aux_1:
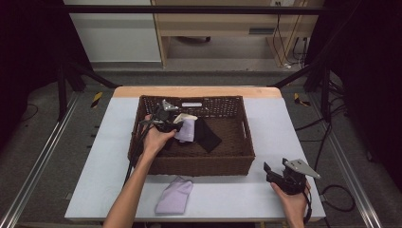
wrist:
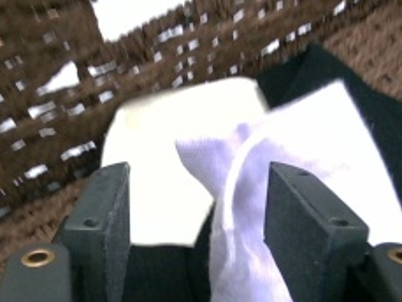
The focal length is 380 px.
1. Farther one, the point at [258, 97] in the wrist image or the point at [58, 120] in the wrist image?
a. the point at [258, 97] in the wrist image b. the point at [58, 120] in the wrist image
a
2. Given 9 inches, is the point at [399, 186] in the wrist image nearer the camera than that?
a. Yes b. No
a
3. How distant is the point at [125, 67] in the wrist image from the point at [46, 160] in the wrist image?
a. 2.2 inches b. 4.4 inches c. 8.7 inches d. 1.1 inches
a
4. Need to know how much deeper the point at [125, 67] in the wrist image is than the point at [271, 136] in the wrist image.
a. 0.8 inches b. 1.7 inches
b
